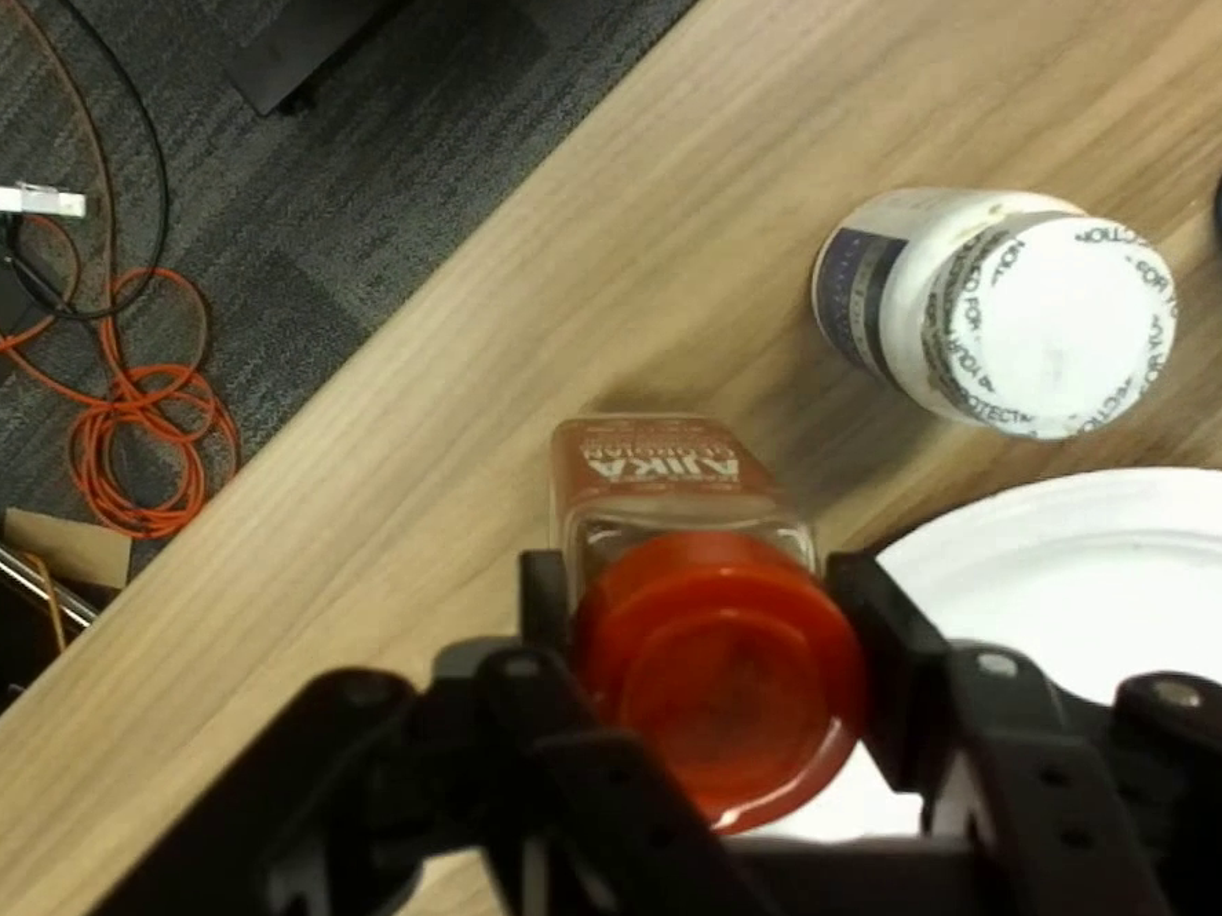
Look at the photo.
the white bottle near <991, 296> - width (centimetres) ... 4.4
